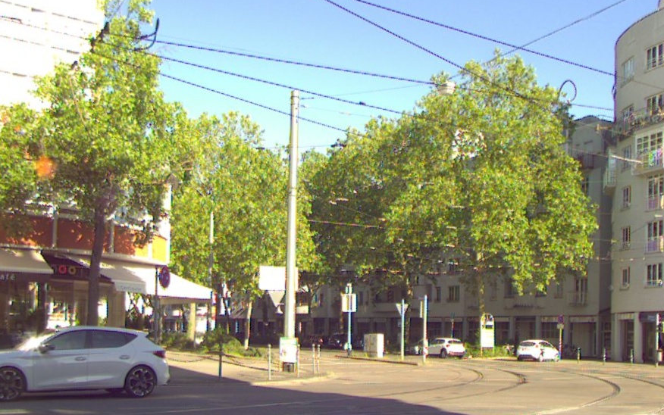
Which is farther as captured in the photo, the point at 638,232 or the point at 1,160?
the point at 638,232

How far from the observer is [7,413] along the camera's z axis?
10.3 m

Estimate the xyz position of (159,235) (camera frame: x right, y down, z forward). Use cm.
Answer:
(-766, 119, 3260)

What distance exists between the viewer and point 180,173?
3000 centimetres

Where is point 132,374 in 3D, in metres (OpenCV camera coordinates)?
(-4.11, 3.27, 14.77)

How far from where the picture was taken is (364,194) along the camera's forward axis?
67667 mm

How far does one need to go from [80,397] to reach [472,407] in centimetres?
731

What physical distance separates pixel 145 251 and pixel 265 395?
57.1ft

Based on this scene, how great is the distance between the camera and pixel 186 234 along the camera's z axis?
49.2m

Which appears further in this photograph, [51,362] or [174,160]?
[174,160]

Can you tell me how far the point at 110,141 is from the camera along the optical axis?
861 inches

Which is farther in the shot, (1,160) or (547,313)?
(547,313)

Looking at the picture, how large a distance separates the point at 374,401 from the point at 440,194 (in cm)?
4336

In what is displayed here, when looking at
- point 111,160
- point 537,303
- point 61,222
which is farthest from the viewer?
point 537,303

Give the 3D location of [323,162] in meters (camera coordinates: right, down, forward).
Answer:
(-0.93, -3.90, 70.77)

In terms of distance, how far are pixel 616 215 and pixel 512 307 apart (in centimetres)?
1762

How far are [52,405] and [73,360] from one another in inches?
102

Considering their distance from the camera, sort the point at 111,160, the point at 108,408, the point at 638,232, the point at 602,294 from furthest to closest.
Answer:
the point at 602,294 → the point at 638,232 → the point at 111,160 → the point at 108,408

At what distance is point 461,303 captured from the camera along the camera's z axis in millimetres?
77635

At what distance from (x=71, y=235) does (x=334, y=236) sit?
143 ft

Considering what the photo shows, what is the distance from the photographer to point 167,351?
15331mm

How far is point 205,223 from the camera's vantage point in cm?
4991

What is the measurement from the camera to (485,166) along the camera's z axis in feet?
168
